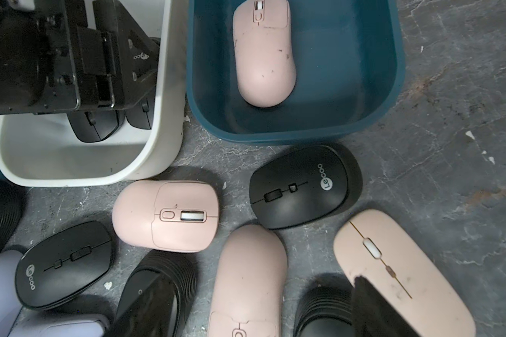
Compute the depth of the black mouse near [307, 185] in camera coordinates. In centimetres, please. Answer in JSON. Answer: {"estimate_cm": 20.9}
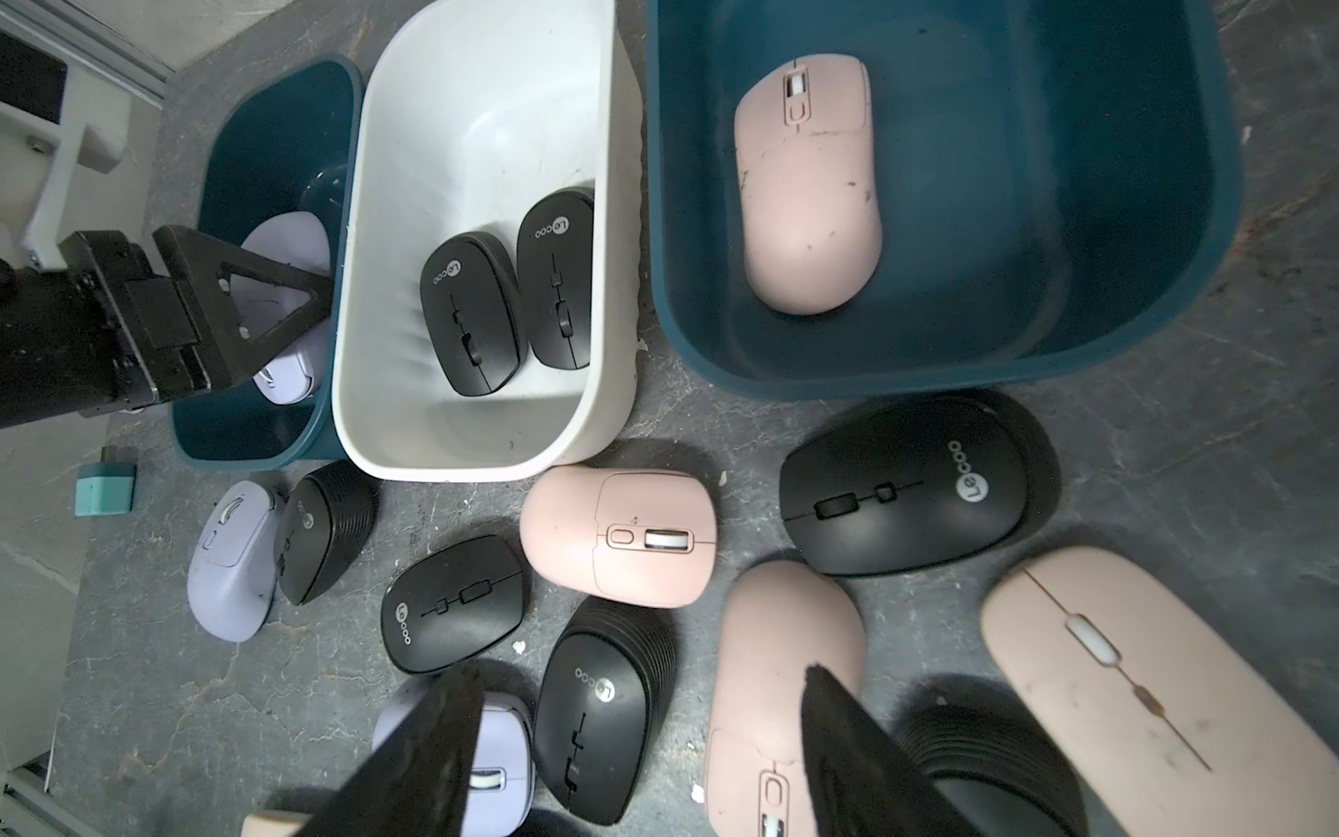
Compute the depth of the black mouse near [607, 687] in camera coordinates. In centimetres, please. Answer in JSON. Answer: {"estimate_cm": 20.7}
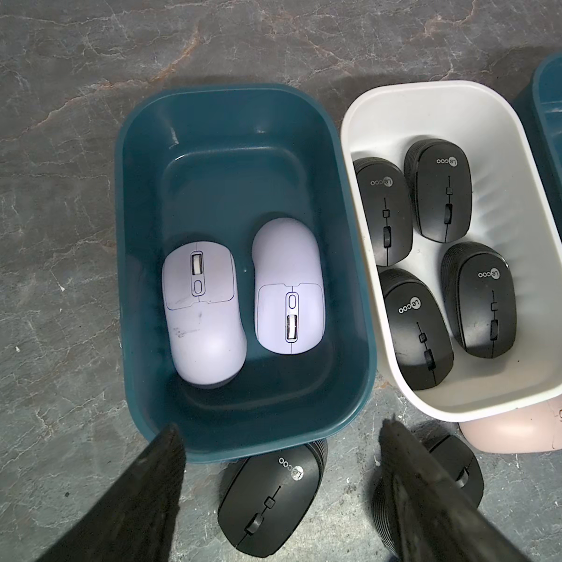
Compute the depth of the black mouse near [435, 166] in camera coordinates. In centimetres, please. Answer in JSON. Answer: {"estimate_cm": 29.1}
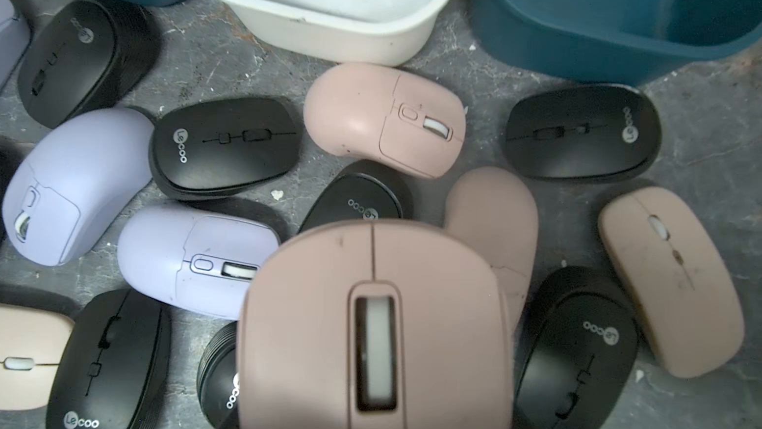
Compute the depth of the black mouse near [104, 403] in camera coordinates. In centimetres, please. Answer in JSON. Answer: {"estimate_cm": 19.3}
